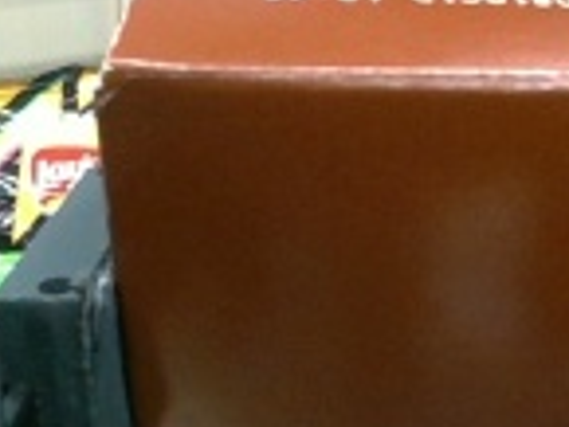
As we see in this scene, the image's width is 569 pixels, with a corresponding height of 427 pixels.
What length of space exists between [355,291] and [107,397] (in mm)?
24

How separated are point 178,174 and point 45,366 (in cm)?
2.1

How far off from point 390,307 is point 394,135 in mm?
17

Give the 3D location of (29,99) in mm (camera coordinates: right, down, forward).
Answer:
(-118, -54, 401)

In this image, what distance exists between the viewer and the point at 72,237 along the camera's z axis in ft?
0.269

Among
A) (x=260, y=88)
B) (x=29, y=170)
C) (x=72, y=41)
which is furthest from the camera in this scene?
(x=72, y=41)

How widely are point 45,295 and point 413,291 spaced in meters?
0.031

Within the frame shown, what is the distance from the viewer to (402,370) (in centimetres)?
7.8

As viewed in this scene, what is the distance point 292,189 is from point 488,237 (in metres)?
0.017

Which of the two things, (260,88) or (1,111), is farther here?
(1,111)

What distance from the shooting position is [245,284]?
0.073 meters

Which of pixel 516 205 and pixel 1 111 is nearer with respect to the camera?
pixel 516 205

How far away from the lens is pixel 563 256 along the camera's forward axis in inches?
2.80

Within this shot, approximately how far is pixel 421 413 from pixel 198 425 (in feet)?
0.069

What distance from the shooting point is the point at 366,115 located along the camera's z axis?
6.4 cm

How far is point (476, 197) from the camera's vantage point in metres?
0.068

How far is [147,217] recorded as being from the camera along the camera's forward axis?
70mm

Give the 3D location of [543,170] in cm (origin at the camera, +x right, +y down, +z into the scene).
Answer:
(2.1, -0.3, 6.7)

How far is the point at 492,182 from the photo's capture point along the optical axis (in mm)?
67

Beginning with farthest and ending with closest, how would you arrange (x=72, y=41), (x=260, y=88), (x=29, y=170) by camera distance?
(x=72, y=41)
(x=29, y=170)
(x=260, y=88)

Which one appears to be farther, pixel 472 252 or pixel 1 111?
pixel 1 111

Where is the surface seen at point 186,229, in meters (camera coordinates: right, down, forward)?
(-0.008, 0.001, 0.071)

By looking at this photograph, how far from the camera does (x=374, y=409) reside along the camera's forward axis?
0.264 feet
